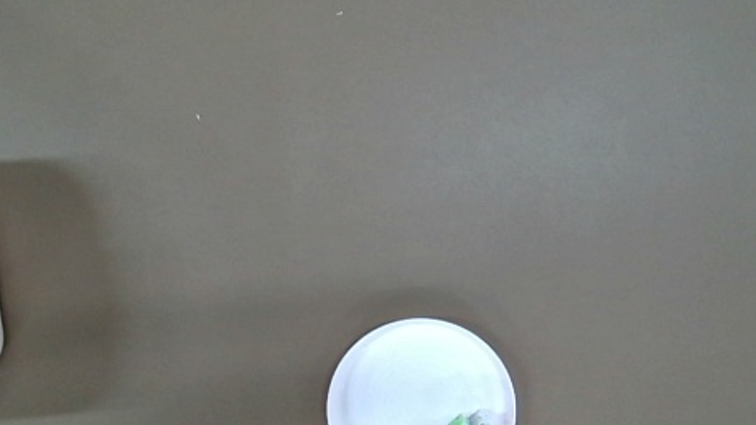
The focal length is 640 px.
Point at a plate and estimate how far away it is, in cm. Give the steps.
Position in the image: (415, 374)
Opposite edges: (328, 409), (514, 409)
Size in pixels = 514 - 328 = 186 px
Actual size ≈ 18.2 cm
Depth = focal length × actual size / size in pixels = 640 × 18.2 / 186 = 62.6 cm
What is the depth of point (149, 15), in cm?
60.5
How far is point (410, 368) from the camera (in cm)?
63.0
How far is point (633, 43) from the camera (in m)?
0.60
